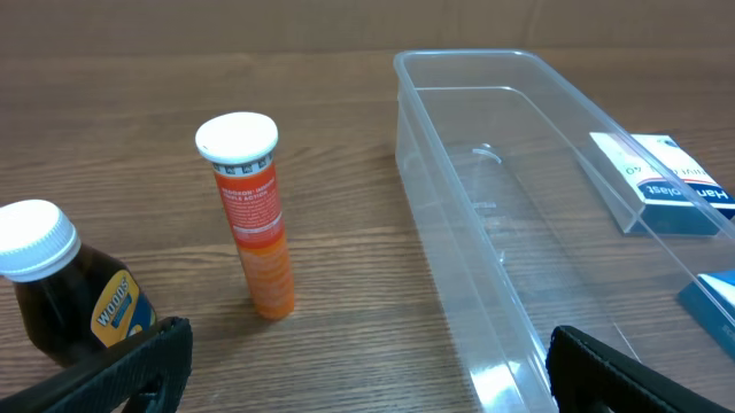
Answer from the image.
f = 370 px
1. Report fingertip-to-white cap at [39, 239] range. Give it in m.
0.139 m
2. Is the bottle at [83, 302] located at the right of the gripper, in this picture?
Nope
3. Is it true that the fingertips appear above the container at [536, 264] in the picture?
Nope
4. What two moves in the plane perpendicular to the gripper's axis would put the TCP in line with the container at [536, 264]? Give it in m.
Right 0.129 m; down 0.093 m
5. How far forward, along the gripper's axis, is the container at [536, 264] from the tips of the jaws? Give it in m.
0.168 m
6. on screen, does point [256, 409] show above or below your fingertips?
Below
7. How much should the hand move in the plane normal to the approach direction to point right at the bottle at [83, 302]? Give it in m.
Left 0.129 m; down 0.040 m
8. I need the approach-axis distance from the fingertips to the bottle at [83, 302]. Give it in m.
0.060 m
